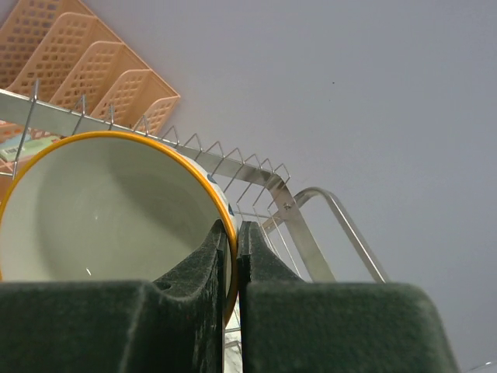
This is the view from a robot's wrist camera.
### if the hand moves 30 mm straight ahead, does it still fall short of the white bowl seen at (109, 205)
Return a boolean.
False

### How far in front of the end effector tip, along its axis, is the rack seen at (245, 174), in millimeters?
183 mm.

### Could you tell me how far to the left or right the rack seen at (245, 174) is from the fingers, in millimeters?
4 mm to the right.

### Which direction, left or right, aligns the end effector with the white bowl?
Left.

